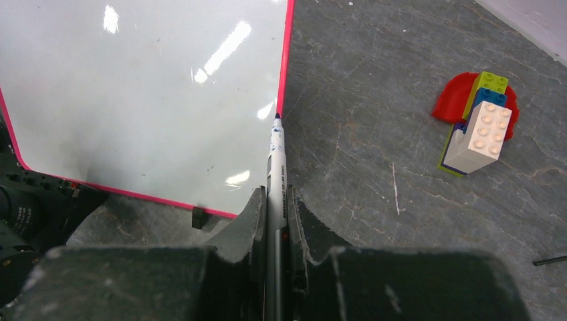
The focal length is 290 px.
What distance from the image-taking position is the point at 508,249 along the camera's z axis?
0.34 metres

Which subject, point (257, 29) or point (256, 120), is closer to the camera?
point (257, 29)

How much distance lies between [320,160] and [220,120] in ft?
0.52

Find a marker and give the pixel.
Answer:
(275, 160)

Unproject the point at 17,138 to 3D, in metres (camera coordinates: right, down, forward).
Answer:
(-0.341, -0.030, 0.369)

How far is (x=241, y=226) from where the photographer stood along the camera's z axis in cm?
9.4

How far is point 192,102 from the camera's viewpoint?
29.1 centimetres

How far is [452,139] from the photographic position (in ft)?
1.20

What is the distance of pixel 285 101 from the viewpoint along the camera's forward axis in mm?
424

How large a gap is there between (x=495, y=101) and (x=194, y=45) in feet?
1.12

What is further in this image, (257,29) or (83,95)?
(83,95)

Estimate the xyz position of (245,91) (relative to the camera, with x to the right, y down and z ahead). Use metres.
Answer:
(-0.034, -0.066, 0.272)

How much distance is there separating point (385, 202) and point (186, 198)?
248 millimetres

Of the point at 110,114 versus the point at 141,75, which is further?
the point at 110,114

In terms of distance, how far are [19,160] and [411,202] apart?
1.711 feet

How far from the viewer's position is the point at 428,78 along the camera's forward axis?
0.42 metres

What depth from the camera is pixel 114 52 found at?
0.952 ft

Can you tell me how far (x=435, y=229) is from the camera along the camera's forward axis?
357 mm
